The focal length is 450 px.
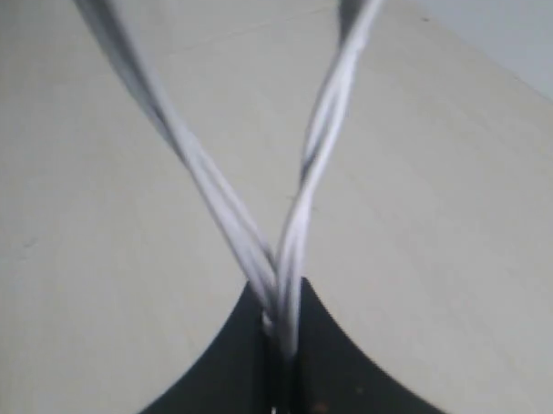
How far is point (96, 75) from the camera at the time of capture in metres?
0.643

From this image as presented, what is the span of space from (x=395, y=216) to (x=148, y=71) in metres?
0.412

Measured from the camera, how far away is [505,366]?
0.374 meters

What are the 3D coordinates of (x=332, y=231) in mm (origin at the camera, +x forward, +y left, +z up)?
(458, -56, -25)

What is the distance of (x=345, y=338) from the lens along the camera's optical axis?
0.088 metres

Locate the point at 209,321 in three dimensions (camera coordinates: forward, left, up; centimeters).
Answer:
(40.8, 6.0, -10.3)

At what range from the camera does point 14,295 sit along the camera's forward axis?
434mm

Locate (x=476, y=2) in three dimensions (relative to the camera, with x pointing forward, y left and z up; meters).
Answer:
(0.618, -0.275, 0.283)

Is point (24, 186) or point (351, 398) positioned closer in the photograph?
point (351, 398)

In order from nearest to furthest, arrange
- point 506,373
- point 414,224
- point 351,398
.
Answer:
1. point 351,398
2. point 506,373
3. point 414,224

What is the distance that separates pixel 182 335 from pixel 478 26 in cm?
56.7

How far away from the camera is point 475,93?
57.2 cm

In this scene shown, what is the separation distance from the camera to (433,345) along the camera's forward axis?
0.387m

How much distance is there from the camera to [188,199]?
1.621 feet

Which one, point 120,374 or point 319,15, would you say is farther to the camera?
point 319,15

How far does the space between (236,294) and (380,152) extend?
0.236 meters

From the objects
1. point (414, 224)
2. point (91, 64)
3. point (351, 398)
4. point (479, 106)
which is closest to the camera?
point (351, 398)

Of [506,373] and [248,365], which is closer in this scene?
[248,365]

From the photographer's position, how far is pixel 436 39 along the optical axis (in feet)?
2.128

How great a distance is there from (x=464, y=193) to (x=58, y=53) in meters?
0.612

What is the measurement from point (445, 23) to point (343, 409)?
0.732 metres

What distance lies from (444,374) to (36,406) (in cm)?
33.0

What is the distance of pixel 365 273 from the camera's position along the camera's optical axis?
42.9 cm
